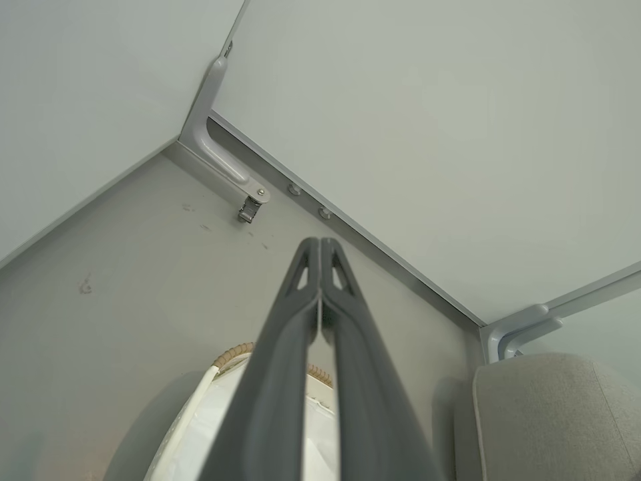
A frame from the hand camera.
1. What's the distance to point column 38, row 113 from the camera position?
24.5 centimetres
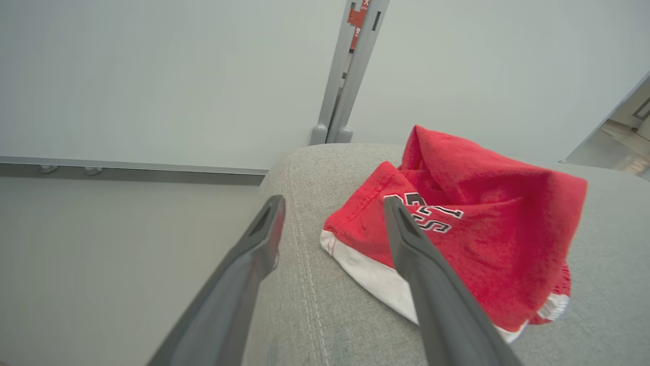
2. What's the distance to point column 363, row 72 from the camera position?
56.4 centimetres
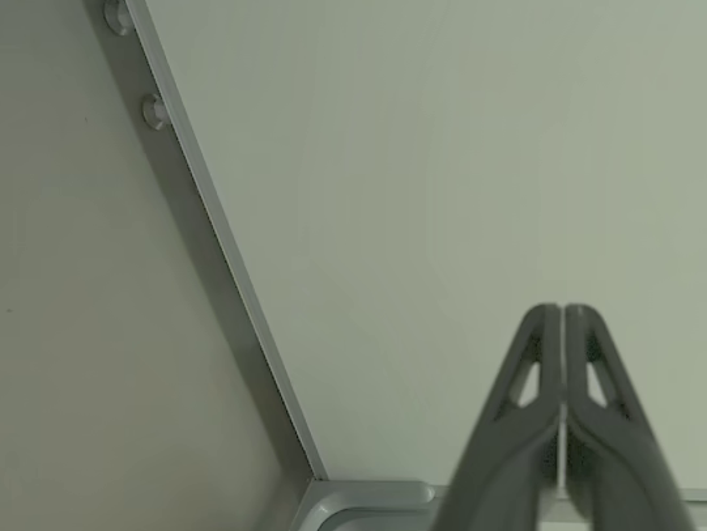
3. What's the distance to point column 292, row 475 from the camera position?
104.1 centimetres
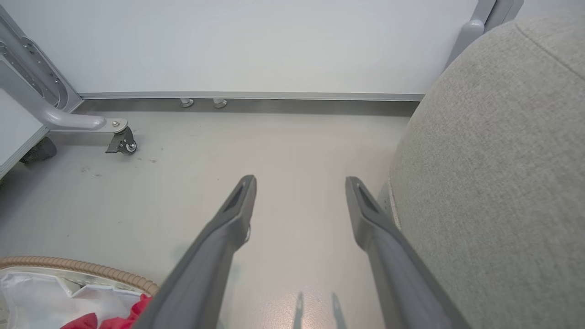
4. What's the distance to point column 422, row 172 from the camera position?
22.0 centimetres
